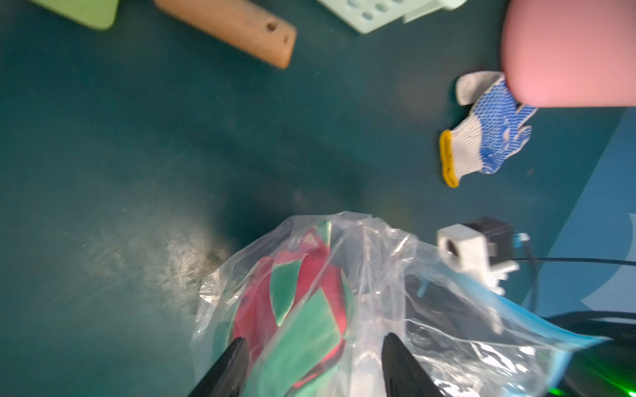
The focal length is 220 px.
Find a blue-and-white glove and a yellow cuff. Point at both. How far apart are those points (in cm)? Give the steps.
Blue-and-white glove: at (491, 135), depth ≈ 26.5 cm
Yellow cuff: at (451, 179), depth ≈ 29.0 cm
Difference across the image ≈ 5.6 cm
Depth difference = 29.0 − 26.5 = 2.5 cm
Distance = √(difference across the image² + depth difference²) = √(5.6² + 2.5²) = 6.1 cm
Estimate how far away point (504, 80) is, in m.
0.27
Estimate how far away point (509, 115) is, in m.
0.28
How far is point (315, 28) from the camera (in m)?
0.18
